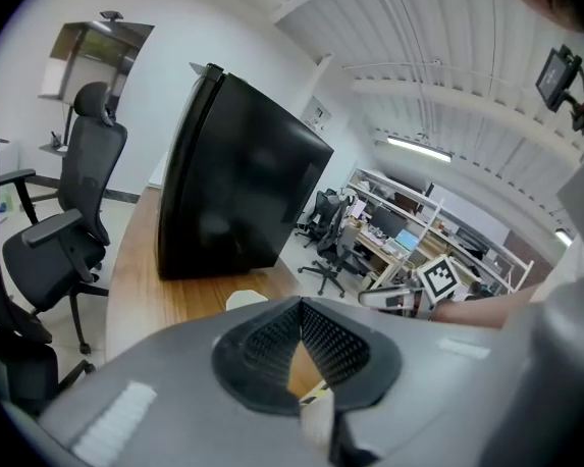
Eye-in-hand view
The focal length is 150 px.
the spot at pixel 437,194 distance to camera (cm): 291
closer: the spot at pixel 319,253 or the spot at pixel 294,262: spot at pixel 319,253
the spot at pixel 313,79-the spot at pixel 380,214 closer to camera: spot at pixel 313,79
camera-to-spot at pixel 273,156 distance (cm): 32
